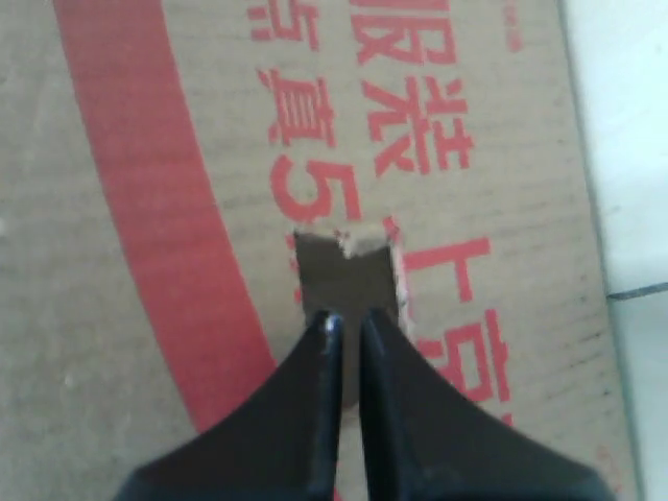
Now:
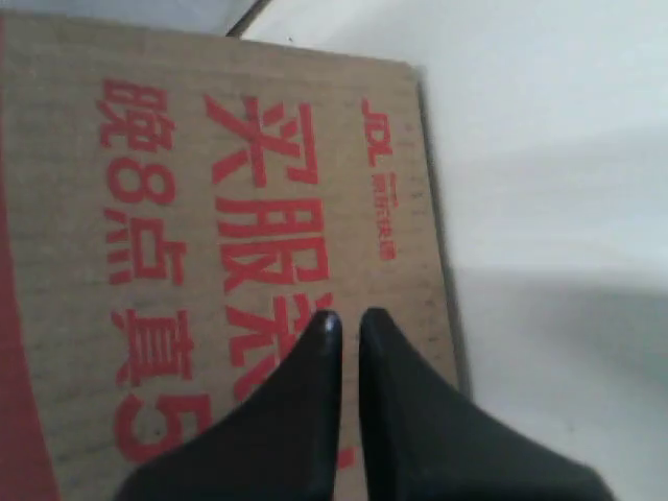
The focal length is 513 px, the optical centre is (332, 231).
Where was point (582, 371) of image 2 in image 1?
out of view
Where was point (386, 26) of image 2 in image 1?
out of view
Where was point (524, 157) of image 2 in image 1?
out of view
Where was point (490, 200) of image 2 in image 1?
out of view
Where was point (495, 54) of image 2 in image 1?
out of view
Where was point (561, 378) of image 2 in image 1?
out of view
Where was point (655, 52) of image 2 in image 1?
out of view
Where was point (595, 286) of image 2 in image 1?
out of view
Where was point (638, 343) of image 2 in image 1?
out of view
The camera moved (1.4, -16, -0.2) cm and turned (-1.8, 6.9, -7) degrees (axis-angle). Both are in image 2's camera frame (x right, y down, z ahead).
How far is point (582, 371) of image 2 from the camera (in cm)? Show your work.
Same point in image 1: out of view, so can't triangulate
Depth ≈ 15.6 cm
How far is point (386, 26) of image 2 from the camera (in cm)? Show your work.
Same point in image 1: out of view, so can't triangulate
Depth ≈ 22.6 cm
